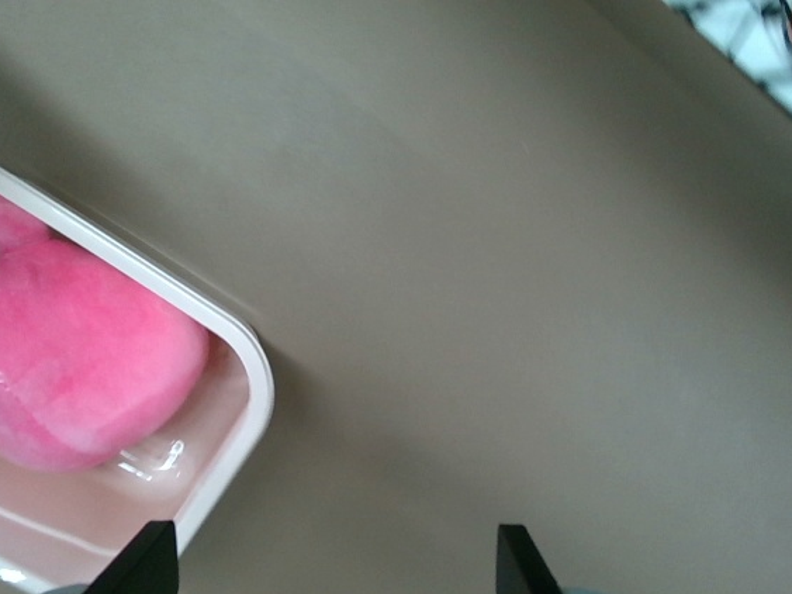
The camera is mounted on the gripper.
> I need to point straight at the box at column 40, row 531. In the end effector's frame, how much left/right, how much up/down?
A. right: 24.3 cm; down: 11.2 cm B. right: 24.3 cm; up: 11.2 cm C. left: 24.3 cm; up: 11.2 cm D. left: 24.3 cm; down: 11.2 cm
D
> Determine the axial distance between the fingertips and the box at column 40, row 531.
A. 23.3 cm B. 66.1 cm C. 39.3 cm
A
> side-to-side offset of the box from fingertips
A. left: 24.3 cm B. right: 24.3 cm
A
